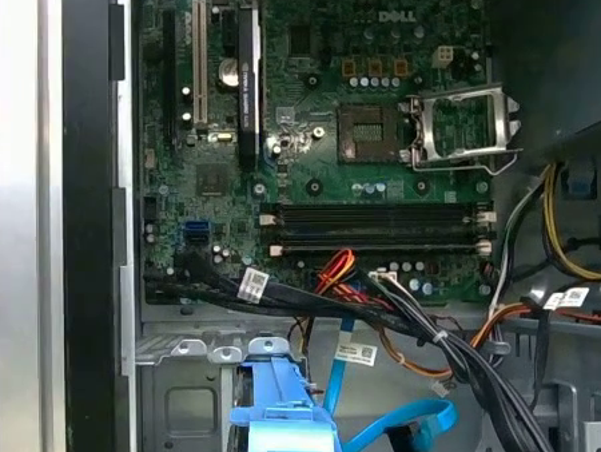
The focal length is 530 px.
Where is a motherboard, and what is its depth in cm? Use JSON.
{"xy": [291, 67], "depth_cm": 37.5}
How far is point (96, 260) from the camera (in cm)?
21.1
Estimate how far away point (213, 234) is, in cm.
36.9
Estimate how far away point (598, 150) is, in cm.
33.2
